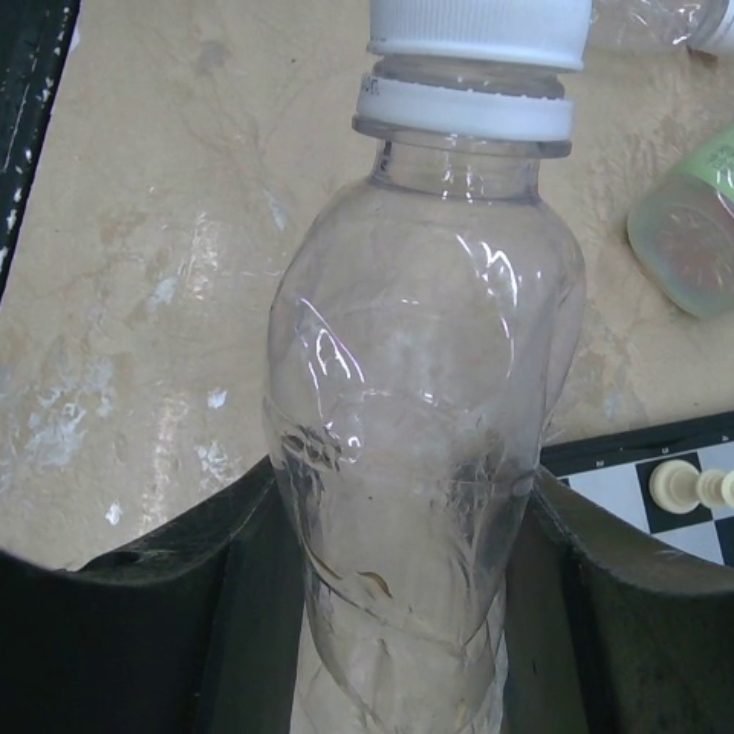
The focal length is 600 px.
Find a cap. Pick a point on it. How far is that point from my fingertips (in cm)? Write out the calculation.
Where the fingertips would meet: pixel (402, 448), depth ≈ 14.9 cm
Cap: pixel (513, 31), depth ≈ 7.1 cm
Ahead = object depth - fingertip depth = 7.1 - 14.9 = -7.8 cm
Right of the fingertips ≈ 1.4 cm
Down from the fingertips ≈ -5.9 cm
Total distance = √(ahead² + right² + down²) = √((-7.8)² + 1.4² + (-5.9)²) = 9.9 cm
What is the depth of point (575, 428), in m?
0.317
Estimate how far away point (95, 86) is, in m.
0.306
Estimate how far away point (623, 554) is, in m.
0.078
